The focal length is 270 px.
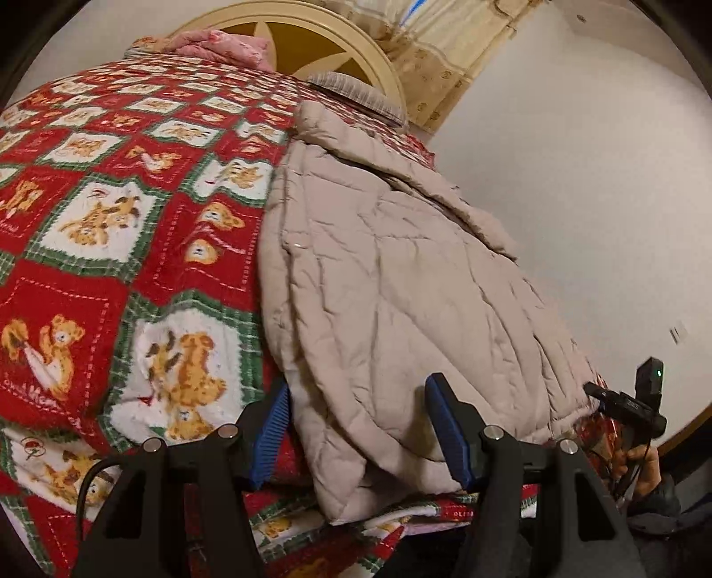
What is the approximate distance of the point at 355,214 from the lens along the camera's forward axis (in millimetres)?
209

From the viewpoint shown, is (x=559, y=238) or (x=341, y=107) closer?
(x=341, y=107)

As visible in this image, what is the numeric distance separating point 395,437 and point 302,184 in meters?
0.190

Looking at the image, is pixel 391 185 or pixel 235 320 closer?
pixel 235 320

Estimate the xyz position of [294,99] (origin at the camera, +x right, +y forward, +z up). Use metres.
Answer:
(-0.187, 0.649, 0.620)

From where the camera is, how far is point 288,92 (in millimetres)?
699

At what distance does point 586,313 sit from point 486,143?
1508 mm

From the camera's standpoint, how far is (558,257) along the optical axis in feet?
4.081

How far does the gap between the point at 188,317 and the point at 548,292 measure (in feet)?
5.426

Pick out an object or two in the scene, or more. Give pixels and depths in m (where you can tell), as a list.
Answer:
- striped pillow [356, 93]: 1.129 m
- cream rounded headboard [311, 48]
- large beige quilted jacket [382, 284]: 0.159 m

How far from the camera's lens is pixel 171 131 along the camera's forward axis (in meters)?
0.217

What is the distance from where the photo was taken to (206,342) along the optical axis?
0.115 metres

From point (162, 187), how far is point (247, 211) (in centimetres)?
7.7

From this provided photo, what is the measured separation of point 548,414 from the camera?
19.2 centimetres

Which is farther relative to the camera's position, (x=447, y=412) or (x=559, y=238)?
(x=559, y=238)

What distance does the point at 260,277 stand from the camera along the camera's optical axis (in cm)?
14.2

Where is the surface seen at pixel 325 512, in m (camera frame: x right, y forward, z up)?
(-0.012, 0.086, -0.082)

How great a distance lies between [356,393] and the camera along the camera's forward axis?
110 mm
